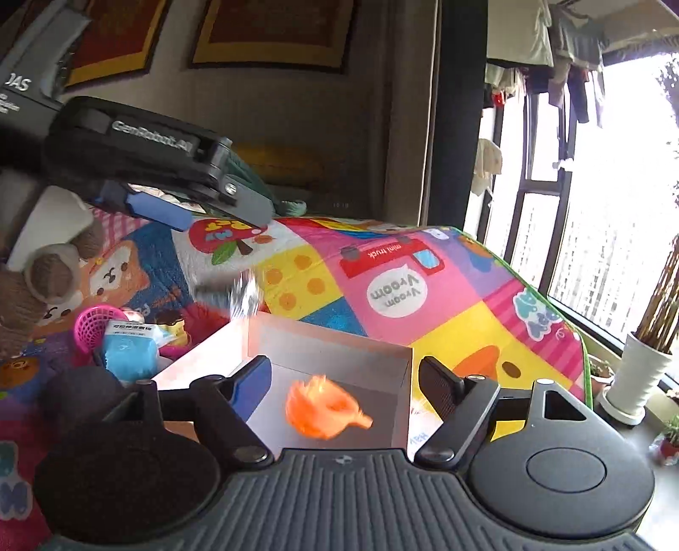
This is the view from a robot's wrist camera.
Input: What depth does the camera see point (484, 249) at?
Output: Estimated at 541 mm.
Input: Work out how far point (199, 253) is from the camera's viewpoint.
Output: About 453 mm from the camera.
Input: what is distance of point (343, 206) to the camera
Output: That's 977 mm.
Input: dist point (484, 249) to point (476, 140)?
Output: Straight line: 629 mm.
